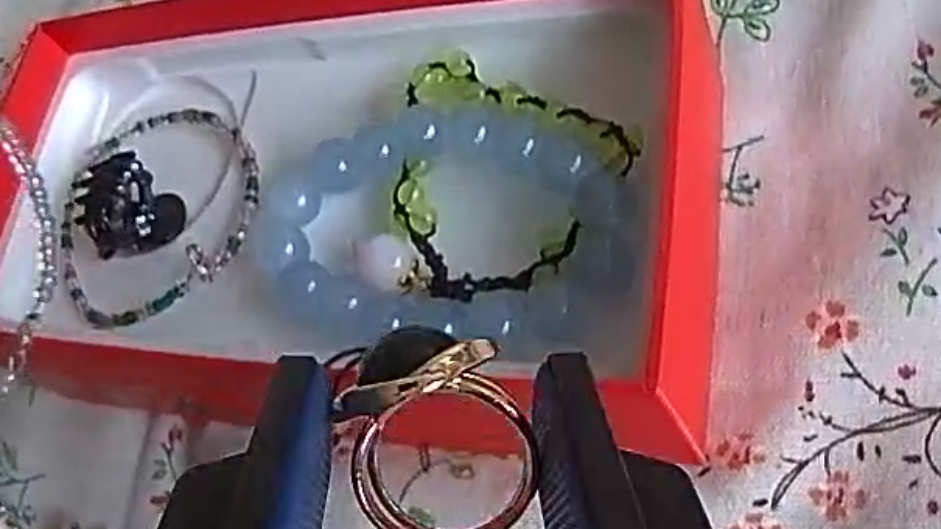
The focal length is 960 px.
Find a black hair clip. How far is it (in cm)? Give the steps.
Position in the image: (129, 209)
Opposite edges: (83, 171), (160, 248)
Size in the image = √((160 - 83)² + (248 - 171)²) = 109 px
True size ≈ 2.6 cm
Distance = focal length · true size / size in the image = 960 · 2.6 / 109 = 22.9 cm
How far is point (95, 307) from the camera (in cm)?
21.8
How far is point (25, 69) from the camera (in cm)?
24.4
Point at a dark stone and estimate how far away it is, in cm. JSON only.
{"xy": [398, 358], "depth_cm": 12.8}
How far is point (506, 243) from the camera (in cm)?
18.0
